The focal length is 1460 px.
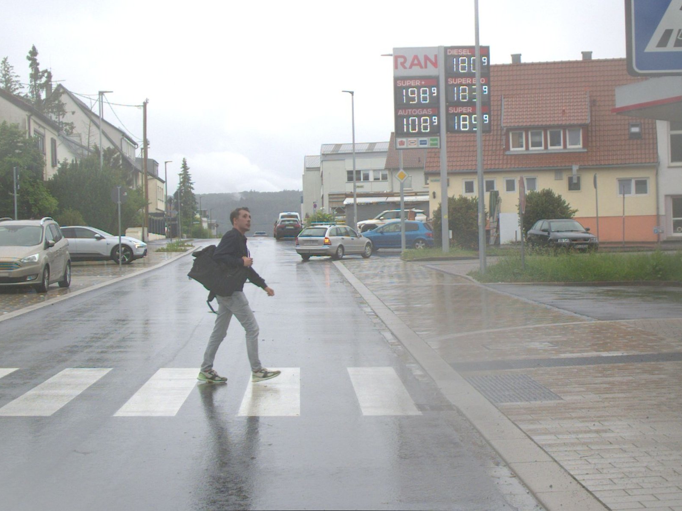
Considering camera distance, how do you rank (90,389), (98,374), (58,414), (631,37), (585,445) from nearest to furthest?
1. (631,37)
2. (585,445)
3. (58,414)
4. (90,389)
5. (98,374)

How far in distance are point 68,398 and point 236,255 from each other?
2.24 meters

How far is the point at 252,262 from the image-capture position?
14152mm

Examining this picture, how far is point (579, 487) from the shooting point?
8.46 metres

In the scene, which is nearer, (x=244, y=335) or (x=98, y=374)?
(x=244, y=335)

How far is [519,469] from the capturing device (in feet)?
29.8

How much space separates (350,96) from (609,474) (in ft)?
8.91

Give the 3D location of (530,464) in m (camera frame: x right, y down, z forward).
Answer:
(1.18, 1.30, 9.13)

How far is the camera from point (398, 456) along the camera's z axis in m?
9.48

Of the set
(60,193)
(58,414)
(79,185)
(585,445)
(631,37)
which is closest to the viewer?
(631,37)

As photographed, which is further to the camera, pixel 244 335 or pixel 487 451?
pixel 244 335

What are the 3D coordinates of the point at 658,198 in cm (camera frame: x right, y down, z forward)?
(1609, -288, 7440)

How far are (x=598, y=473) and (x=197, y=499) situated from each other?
2427 mm

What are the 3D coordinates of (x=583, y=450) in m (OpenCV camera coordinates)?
(1.49, 1.20, 9.04)

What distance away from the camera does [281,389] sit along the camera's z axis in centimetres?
1375

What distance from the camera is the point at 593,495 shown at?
26.7 feet

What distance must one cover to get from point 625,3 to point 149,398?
20.8 feet

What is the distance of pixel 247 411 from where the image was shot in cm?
1407

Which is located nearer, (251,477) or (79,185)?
(251,477)

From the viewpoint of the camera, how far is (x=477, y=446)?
1006 cm

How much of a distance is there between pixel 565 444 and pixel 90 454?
3.21 m

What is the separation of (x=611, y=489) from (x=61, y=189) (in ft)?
209

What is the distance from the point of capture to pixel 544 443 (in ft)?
32.9
